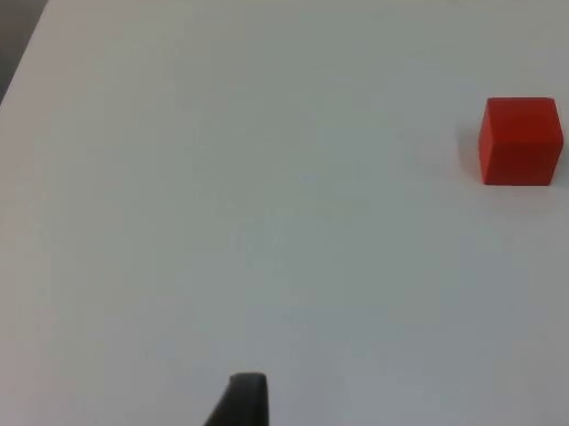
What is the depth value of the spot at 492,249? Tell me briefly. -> 49.0 centimetres.
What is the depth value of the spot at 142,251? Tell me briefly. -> 50.8 centimetres.
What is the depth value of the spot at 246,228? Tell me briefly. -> 51.7 centimetres.
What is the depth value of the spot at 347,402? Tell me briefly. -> 41.7 centimetres.
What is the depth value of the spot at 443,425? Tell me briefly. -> 40.4 centimetres.
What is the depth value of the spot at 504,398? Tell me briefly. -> 41.3 centimetres.
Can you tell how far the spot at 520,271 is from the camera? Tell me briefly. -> 47.6 centimetres from the camera.
